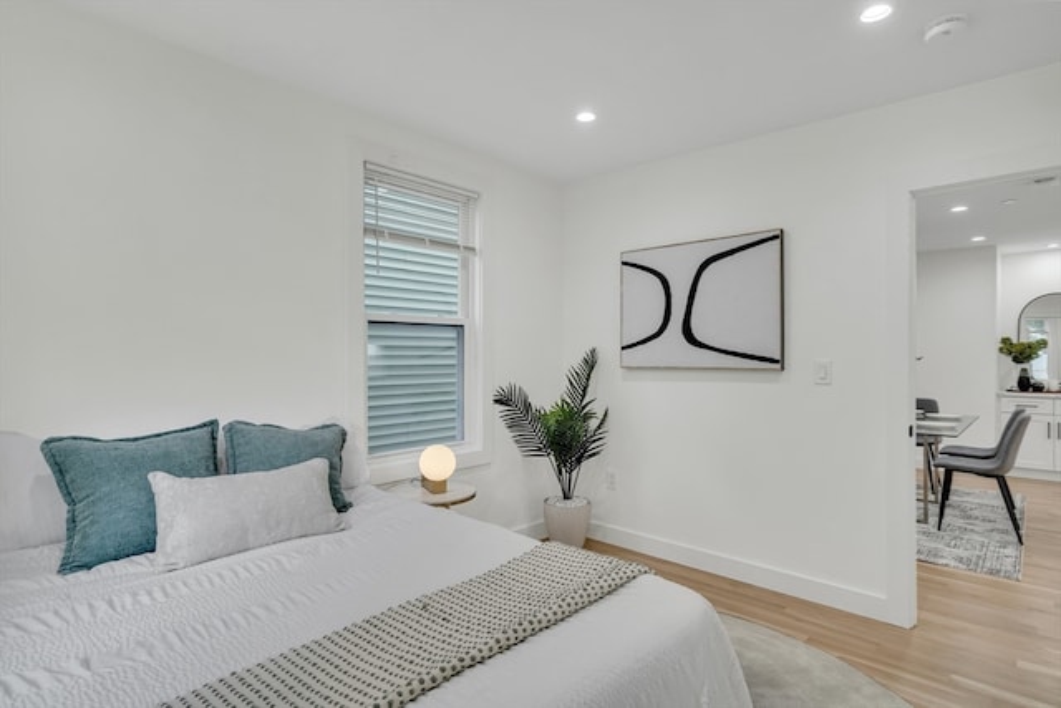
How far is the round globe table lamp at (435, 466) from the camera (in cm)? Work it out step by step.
Endpoints: (437, 444), (437, 494)
True size: about 25.7 cm
Apparent size = 494 - 444 = 50 px
Focal length: about 560 px
Distance = focal length * true size / apparent size = 560 * 25.7 / 50 = 287.8 cm
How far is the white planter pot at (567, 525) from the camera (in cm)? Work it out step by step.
Endpoints: (577, 496), (577, 548)
True size: about 32.1 cm
Apparent size = 548 - 496 = 52 px
Distance = focal length * true size / apparent size = 560 * 32.1 / 52 = 345.7 cm
